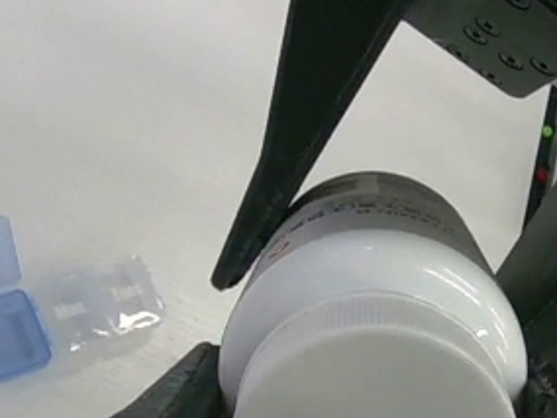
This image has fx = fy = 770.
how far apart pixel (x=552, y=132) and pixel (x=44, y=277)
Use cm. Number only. 39.3
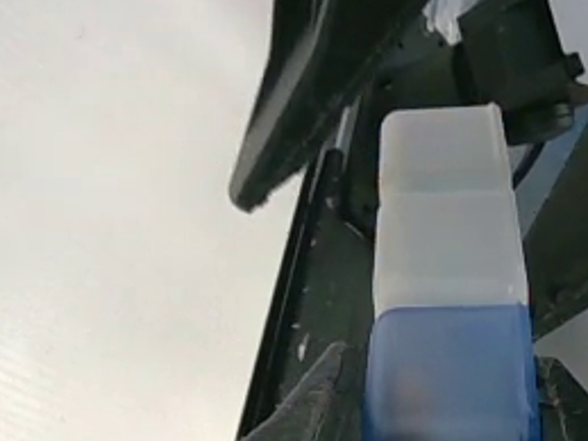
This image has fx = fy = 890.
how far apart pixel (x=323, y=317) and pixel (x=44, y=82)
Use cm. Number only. 18.3
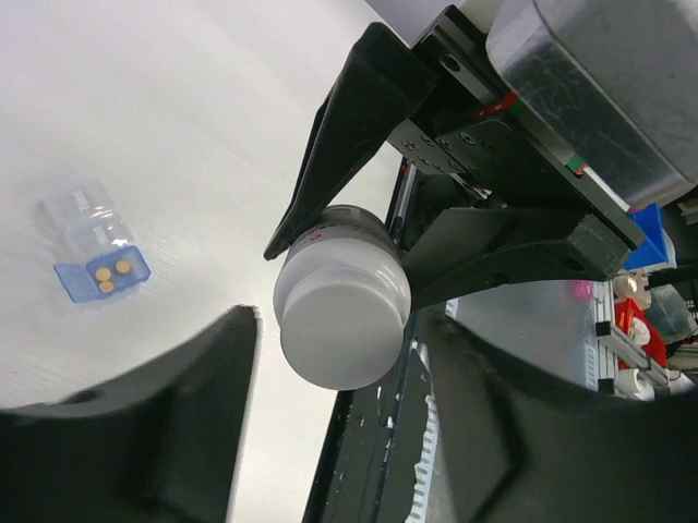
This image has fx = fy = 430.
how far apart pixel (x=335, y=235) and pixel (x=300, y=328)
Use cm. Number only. 3.9
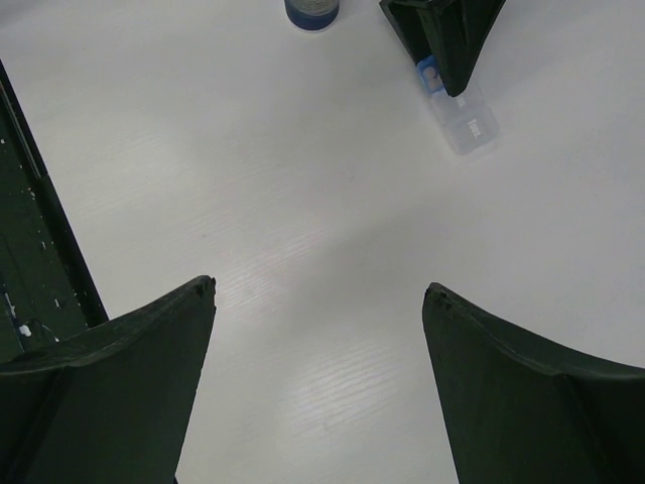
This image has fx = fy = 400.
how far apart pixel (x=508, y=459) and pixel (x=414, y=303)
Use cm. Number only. 28.2
